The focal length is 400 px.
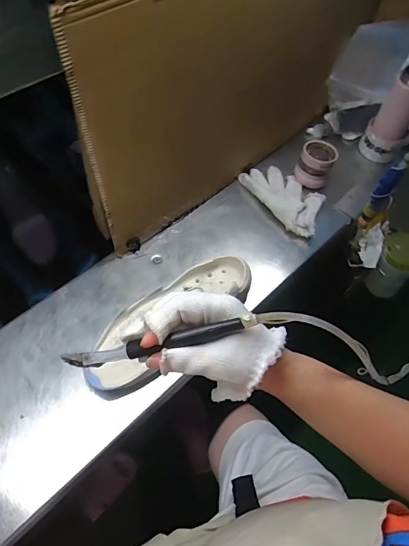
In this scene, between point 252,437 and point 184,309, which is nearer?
point 184,309

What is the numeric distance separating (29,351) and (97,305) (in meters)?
0.116

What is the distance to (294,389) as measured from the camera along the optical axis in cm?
34.1

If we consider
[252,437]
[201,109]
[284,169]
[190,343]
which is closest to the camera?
[190,343]

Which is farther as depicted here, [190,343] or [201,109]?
[201,109]

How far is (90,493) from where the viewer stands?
1.037 m

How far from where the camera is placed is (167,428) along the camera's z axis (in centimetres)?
122.6

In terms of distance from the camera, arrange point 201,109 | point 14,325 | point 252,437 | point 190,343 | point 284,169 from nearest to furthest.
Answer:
point 190,343, point 14,325, point 252,437, point 201,109, point 284,169

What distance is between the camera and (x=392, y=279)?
0.827 meters

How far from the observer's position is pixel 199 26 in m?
0.671

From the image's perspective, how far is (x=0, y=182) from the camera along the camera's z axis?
739 mm

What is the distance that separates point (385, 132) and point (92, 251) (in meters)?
0.639

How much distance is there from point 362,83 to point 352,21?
15.8 cm

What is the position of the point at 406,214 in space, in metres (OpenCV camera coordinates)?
(0.596, -0.172, 1.190)

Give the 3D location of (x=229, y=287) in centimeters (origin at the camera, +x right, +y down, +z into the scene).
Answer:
(3.8, 2.1, 61.9)

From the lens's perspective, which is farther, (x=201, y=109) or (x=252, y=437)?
(x=201, y=109)

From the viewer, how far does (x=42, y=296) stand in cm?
68.7

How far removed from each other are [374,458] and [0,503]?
432 mm

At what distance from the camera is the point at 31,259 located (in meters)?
0.717

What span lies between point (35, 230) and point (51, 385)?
0.300m

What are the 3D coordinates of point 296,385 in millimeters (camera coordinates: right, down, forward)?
(76, 94, 339)

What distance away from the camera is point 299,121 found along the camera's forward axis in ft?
2.901

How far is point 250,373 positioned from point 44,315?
0.409 m
